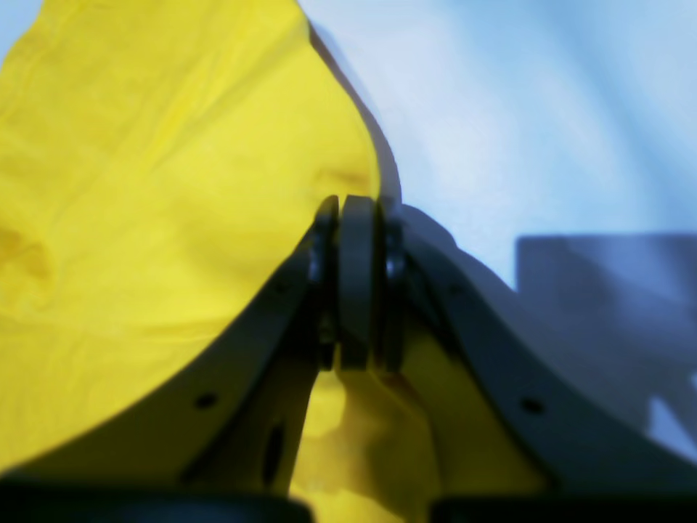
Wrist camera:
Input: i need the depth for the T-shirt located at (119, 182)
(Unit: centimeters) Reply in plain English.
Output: Along the camera's viewing axis, the T-shirt located at (119, 182) is 15.7 cm out.
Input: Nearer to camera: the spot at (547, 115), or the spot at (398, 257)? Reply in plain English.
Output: The nearer to the camera, of the spot at (547, 115) and the spot at (398, 257), is the spot at (398, 257).
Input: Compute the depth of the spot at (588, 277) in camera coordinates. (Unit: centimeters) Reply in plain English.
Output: The range from the camera to the spot at (588, 277) is 10.9 cm.
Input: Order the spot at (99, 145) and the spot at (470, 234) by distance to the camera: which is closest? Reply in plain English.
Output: Of the spot at (99, 145) and the spot at (470, 234), the one in front from the camera's view is the spot at (470, 234).
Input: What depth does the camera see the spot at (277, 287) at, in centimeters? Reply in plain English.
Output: From where the picture was taken, the spot at (277, 287) is about 8.5 cm away.
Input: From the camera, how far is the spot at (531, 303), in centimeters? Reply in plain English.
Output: From where the picture was taken, the spot at (531, 303) is about 11.5 cm away.
